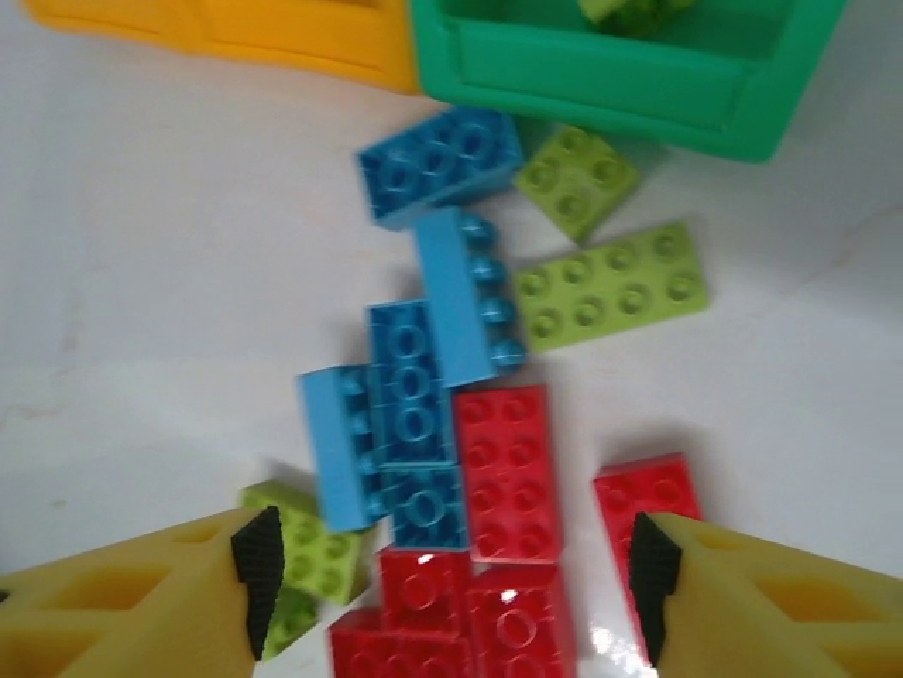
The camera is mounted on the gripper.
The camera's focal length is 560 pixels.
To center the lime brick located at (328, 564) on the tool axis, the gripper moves 5 centimetres to the left and 12 centimetres down.
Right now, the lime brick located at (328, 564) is 16 centimetres from the gripper tips.
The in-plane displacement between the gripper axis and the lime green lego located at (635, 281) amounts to 6 centimetres to the right and 0 centimetres up.
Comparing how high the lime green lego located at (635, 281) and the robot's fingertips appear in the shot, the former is higher.
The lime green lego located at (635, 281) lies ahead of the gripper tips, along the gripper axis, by 12 centimetres.
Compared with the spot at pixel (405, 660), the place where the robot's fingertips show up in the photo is higher.
